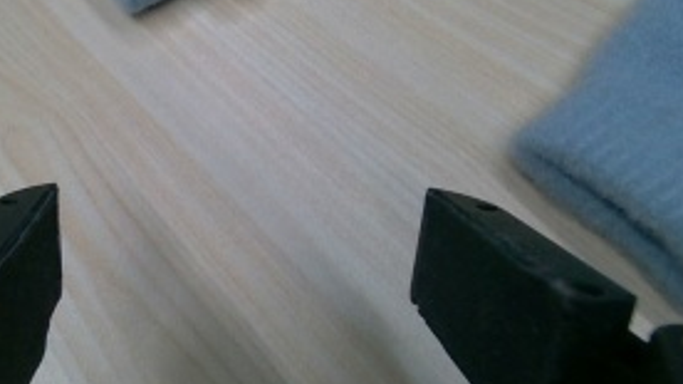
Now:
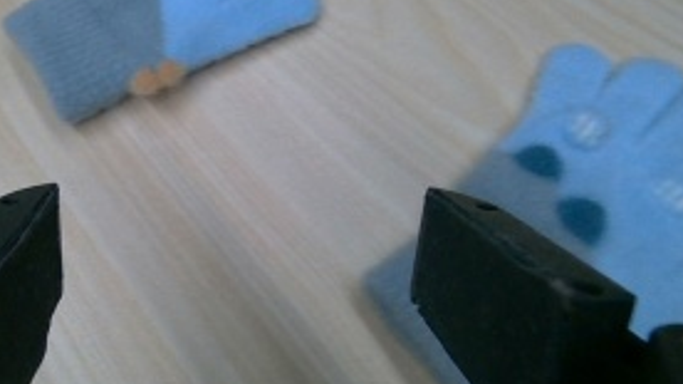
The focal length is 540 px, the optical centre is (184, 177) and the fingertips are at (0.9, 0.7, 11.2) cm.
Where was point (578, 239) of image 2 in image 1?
out of view
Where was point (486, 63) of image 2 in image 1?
out of view
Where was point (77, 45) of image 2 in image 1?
out of view
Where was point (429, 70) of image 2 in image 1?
out of view
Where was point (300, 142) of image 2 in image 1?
[404, 15]
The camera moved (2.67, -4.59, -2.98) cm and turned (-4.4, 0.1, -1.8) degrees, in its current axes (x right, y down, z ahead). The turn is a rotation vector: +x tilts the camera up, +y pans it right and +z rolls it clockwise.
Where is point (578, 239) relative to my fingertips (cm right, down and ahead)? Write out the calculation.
Match in image 1: out of view, so can't triangulate
Estimated depth ≈ 14.6 cm
Right of the camera = (x − centre x) × depth / focal length = (578 − 184) × 14.6 / 540 = 10.7 cm
Down from the camera = (y − centre y) × depth / focal length = (239 − 177) × 14.6 / 540 = 1.7 cm
From the fingertips = (right, down, depth) − fingertips = (10.7, 1.7, 14.6) − (0.9, 0.7, 11.2) = (9.8, 1.0, 3.4) cm
If I closed now, would that point be between the fingertips? no
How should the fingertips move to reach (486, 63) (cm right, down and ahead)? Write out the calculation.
Match in image 1: out of view, so can't triangulate
Estimated depth ≈ 18.6 cm
Right of the camera = (x − centre x) × depth / focal length = (486 − 184) × 18.6 / 540 = 10.4 cm
Down from the camera = (y − centre y) × depth / focal length = (63 − 177) × 18.6 / 540 = -3.9 cm
From the fingertips = (right, down, depth) − fingertips = (10.4, -3.9, 18.6) − (0.9, 0.7, 11.2) = (9.5, -4.6, 7.4) cm
If I closed now, would that point be between the fingertips? no
